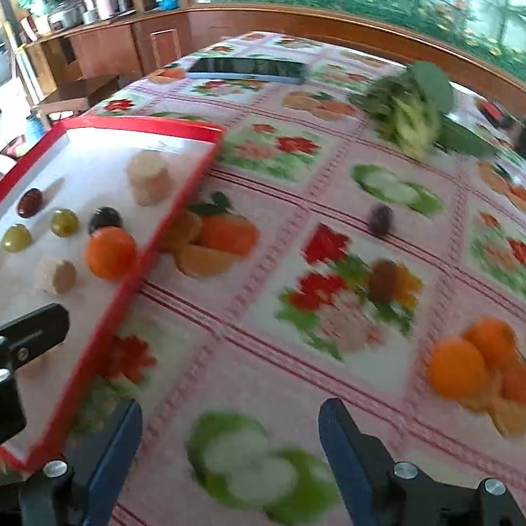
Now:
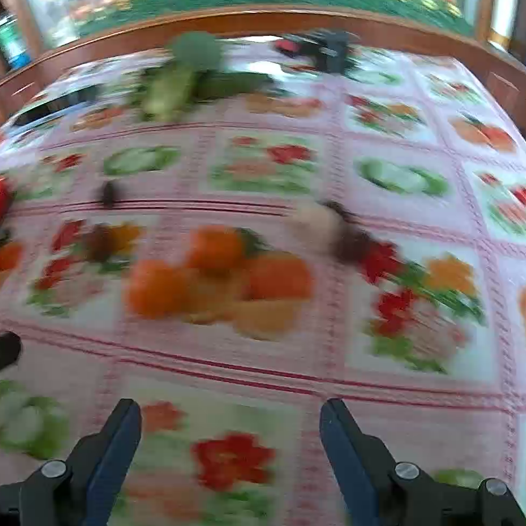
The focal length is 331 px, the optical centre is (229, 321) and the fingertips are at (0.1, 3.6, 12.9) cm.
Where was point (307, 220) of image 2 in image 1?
out of view
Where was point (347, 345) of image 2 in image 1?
out of view
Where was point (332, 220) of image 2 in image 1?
out of view
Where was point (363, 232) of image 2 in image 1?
out of view
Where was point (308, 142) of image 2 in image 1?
out of view
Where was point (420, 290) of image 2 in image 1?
out of view
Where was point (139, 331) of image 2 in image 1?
[424, 405]
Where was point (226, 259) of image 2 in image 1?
[500, 355]
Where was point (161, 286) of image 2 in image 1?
[473, 373]
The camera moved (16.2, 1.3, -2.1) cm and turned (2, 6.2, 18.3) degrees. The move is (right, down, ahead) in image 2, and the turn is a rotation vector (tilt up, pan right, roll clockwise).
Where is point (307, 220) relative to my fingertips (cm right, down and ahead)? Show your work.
Match in image 1: out of view, so can't triangulate
Estimated depth ≈ 19.0 cm
Right of the camera ≈ 4.8 cm
Down from the camera ≈ -6.1 cm
From the fingertips = (right, down, depth) - fingertips = (4.8, -6.1, 19.0) - (0.1, 3.6, 12.9) = (4.7, -9.7, 6.1) cm
Is that point where the fingertips would close? no
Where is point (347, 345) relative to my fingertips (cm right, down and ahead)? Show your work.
Match in image 1: out of view, so can't triangulate
Estimated depth ≈ 17.8 cm
Right of the camera ≈ 6.7 cm
Down from the camera ≈ 1.4 cm
From the fingertips = (right, down, depth) - fingertips = (6.7, 1.4, 17.8) - (0.1, 3.6, 12.9) = (6.6, -2.2, 4.9) cm
Is that point where the fingertips would close? no
